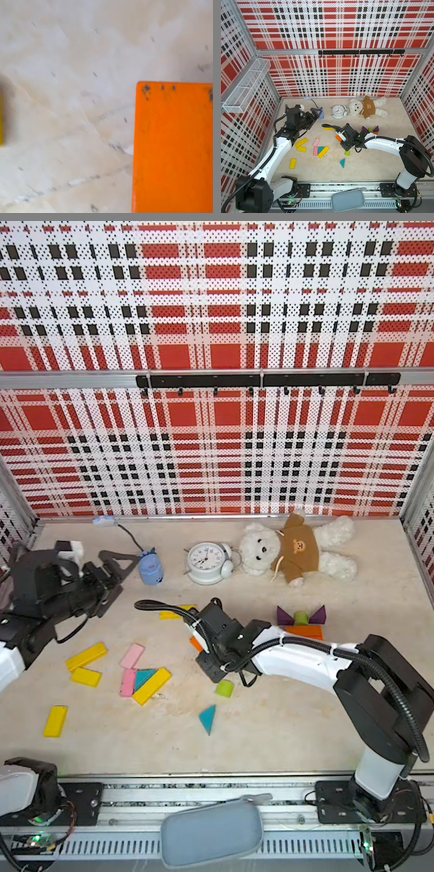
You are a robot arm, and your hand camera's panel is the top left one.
The surface at <169, 155> and the surface at <89, 119> are 3 inches apart.
In camera coordinates, the surface at <159, 165> has a depth of 3 inches.
Looking through the camera, the surface at <193, 102> is about 3 inches away.
The range from the camera to the surface at <89, 119> is 6 inches.
Measured from the camera, the surface at <20, 200> is 6 inches away.
The camera is separated from the orange bar at pixel <174, 207> by 3 inches.
distance from the surface at <104, 119> to the surface at <193, 102> is roughly 3 inches
From where the picture was taken, the surface at <169, 155> is about 3 inches away.
